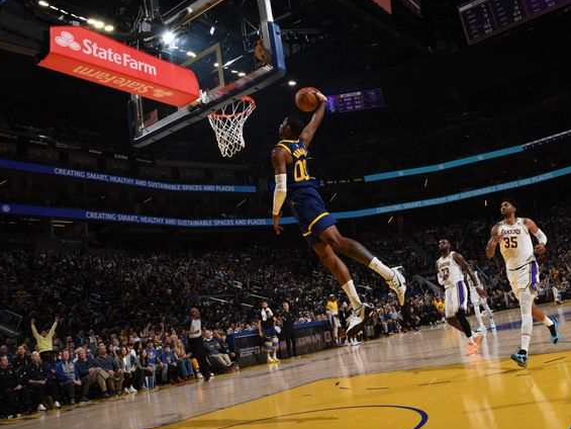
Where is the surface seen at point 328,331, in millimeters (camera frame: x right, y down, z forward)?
(1716, 4563, 20106)

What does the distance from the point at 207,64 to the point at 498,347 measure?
7.28m

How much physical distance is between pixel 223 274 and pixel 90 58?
70.8ft

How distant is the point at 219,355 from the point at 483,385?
36.1 feet

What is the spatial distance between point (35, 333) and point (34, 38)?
8.79 metres

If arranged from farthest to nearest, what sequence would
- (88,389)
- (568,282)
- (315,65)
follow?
(315,65), (568,282), (88,389)

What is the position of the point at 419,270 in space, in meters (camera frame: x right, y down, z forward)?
(8.53, 3.55, 32.14)

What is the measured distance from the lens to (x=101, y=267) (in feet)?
79.6

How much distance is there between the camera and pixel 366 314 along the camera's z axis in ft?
17.2

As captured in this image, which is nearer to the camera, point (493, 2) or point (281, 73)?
point (281, 73)

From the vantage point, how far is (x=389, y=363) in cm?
932

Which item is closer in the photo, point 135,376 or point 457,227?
point 135,376

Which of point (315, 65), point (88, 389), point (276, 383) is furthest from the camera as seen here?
point (315, 65)

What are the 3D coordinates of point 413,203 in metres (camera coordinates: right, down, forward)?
(8.85, -0.73, 34.84)

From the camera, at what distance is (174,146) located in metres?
33.4

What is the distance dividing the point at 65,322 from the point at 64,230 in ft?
45.5

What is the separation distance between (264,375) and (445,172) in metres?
30.0

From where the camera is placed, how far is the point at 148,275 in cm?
2490

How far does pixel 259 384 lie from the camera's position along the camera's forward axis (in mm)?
9635

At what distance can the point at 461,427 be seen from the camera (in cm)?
375

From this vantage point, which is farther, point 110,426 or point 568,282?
point 568,282

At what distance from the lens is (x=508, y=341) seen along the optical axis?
385 inches

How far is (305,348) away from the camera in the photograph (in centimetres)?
1854
